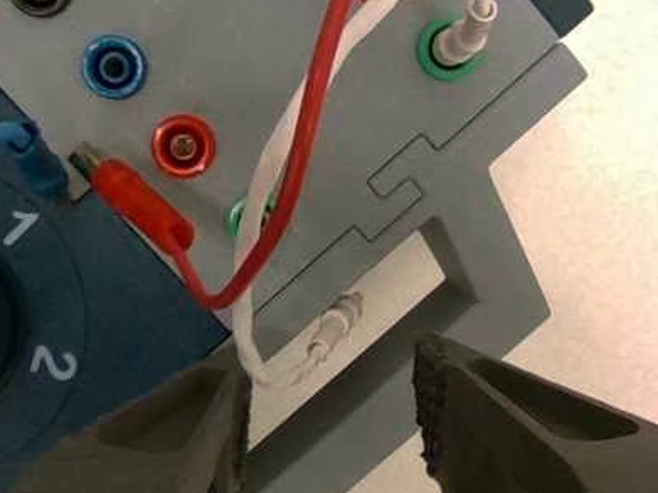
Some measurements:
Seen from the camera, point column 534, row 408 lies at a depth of 102 mm.
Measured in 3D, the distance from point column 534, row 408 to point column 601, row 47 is 185 mm.
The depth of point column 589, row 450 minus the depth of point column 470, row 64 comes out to -71 mm.
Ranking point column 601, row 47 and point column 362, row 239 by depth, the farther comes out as point column 601, row 47.
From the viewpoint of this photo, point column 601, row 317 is 264 mm away.
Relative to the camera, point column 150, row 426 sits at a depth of 94 mm.
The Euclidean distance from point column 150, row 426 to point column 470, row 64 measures 106 mm.
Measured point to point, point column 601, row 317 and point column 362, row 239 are 138 mm apart.
